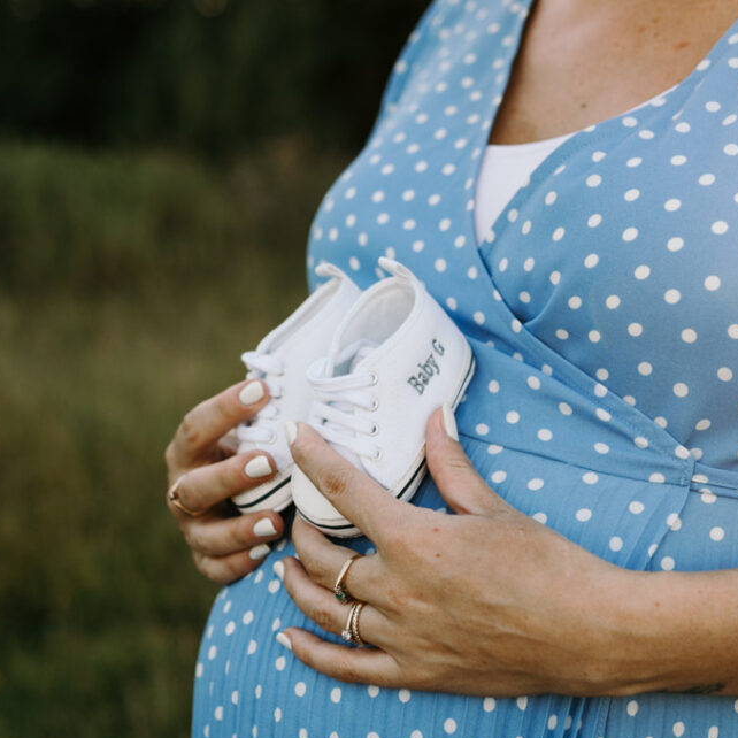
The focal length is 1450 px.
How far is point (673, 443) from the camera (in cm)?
56.0
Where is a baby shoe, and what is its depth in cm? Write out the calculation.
Location: (384, 390)
Endpoints: (330, 533), (422, 284)
Size in the image = √((422 − 330)² + (533 − 284)²) = 265 px
Actual size ≈ 10.5 cm
Depth = focal length × actual size / size in the image = 1450 × 10.5 / 265 = 57.5 cm
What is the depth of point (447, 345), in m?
0.582
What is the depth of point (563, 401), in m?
0.577
